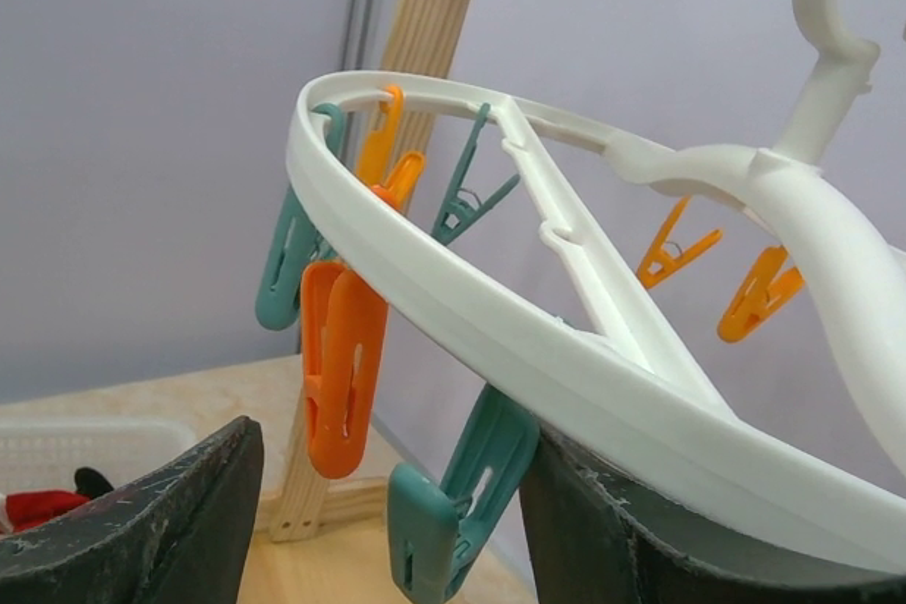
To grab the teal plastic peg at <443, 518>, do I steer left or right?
Looks like right.
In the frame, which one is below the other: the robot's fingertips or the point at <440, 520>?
In the frame, the point at <440, 520> is below the robot's fingertips.
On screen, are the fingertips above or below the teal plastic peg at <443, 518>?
In the shot, the fingertips are above the teal plastic peg at <443, 518>.
